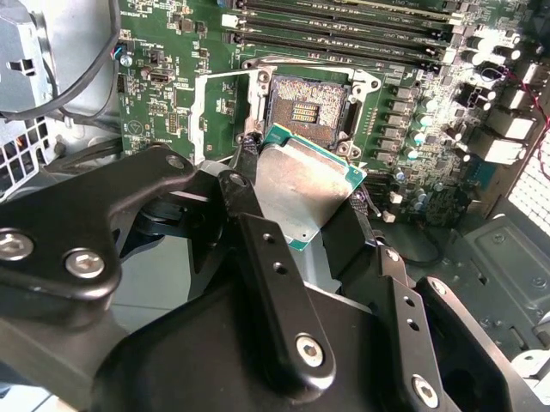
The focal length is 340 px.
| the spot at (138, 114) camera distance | 10.4 inches |
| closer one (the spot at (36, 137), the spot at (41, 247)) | The spot at (41, 247) |
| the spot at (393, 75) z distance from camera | 9.8 inches |
